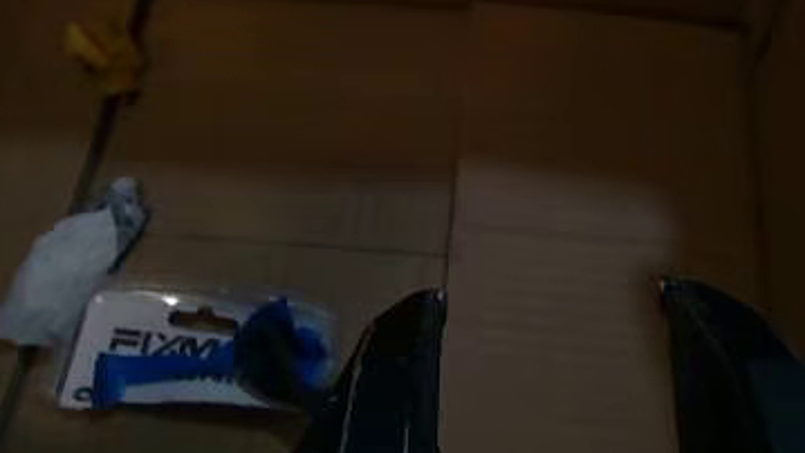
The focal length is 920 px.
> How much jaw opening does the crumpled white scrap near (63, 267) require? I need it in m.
approximately 0.033 metres
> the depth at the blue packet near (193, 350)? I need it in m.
approximately 0.345 metres
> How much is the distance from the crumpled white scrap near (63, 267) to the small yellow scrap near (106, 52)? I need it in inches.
approximately 4.0 inches
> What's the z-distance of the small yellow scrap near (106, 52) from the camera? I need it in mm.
approximately 403 millimetres
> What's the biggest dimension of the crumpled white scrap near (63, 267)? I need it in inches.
approximately 3.1 inches
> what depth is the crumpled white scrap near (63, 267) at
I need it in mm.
approximately 357 millimetres
